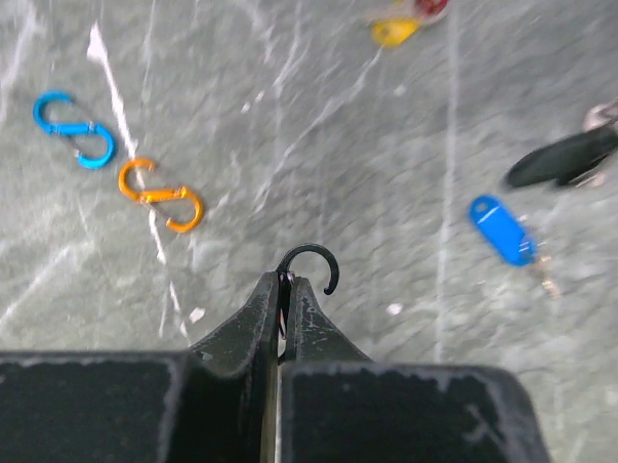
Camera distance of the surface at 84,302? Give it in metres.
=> 0.217 m
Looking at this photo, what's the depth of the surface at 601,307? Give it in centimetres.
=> 24.4 cm
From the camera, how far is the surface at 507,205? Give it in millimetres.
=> 244 mm
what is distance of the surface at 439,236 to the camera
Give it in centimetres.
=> 23.9 cm
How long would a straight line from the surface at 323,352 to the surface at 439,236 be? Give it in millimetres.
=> 178 mm
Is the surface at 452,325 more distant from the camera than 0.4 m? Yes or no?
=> no
